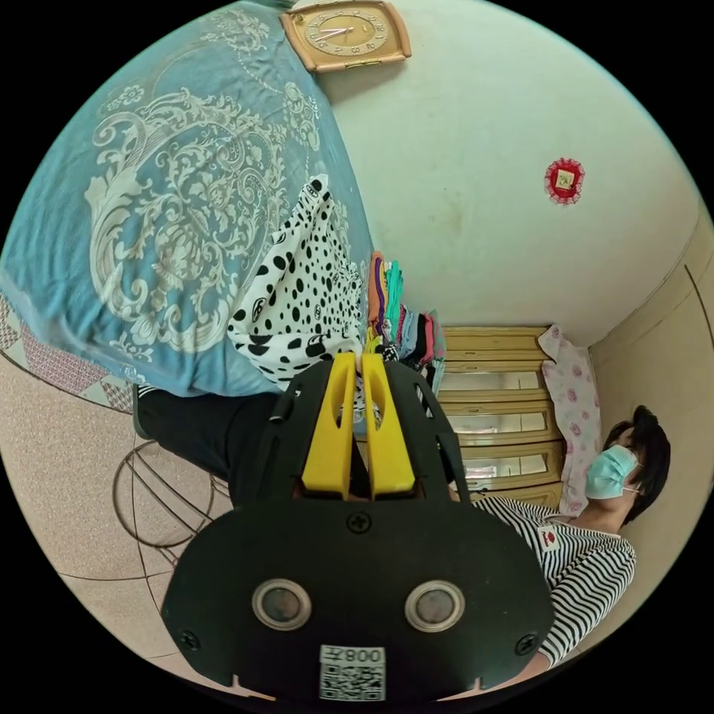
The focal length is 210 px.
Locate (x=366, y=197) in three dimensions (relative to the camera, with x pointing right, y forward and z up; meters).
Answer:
(0.060, 1.146, 1.028)

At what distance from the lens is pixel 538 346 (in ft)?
6.824

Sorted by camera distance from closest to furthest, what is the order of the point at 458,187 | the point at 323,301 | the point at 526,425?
the point at 323,301 < the point at 458,187 < the point at 526,425

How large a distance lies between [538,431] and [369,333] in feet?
7.490

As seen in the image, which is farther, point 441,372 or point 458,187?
point 441,372

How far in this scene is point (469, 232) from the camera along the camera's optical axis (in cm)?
129.1

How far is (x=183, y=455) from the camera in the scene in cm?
37.9

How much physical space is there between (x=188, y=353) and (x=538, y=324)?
3350mm

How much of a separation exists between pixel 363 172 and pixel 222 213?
1130mm

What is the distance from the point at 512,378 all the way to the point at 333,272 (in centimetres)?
244.1

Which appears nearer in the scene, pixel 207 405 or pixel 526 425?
pixel 207 405

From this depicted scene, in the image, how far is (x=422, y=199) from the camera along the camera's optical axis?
1121mm

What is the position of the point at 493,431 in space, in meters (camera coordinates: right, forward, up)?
(1.517, 1.986, -0.818)

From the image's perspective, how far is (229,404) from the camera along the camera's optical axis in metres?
0.394

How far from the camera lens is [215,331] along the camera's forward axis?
0.285 m

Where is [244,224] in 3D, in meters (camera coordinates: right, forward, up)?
(-0.219, 0.333, 0.258)

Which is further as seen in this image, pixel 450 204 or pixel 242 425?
pixel 450 204

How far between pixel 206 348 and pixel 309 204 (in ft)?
1.655

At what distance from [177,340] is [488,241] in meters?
1.892

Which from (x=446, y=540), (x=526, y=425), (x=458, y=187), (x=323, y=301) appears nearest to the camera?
(x=446, y=540)

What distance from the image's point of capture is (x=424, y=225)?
4.318 feet

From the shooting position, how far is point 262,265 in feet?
1.280

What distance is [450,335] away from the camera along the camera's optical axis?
97.47 inches
